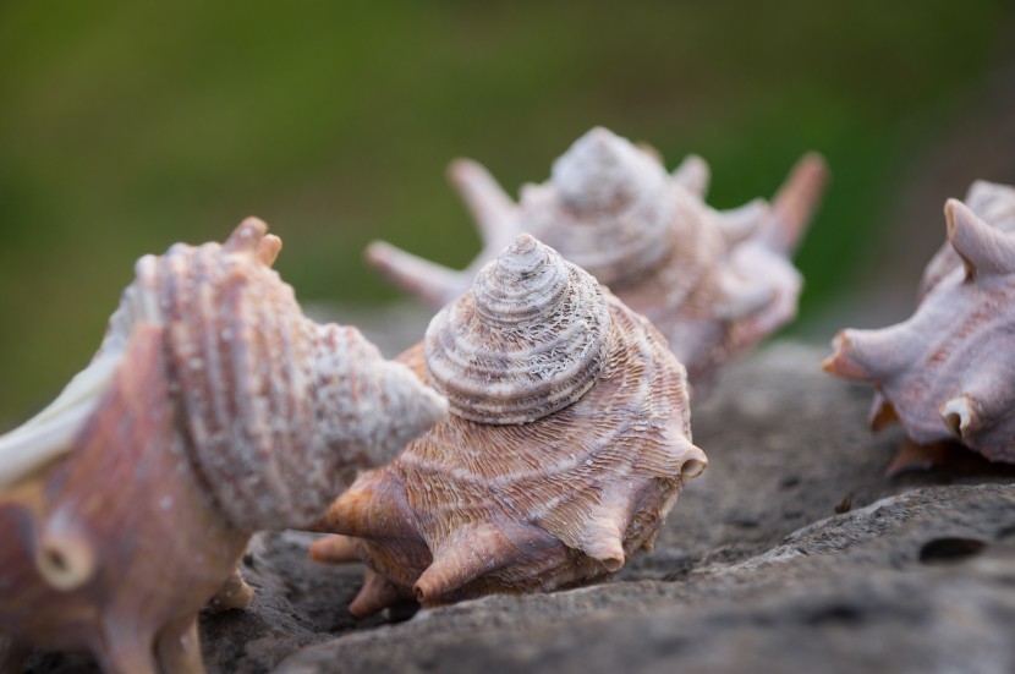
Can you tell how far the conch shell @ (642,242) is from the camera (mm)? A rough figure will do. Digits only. 313
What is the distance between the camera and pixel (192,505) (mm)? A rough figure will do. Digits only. 225
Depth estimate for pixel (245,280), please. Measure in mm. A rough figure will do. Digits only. 231
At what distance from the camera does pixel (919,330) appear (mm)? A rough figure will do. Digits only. 280
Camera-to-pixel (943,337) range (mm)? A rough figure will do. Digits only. 277
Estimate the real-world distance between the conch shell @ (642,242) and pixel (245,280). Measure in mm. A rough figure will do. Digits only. 103
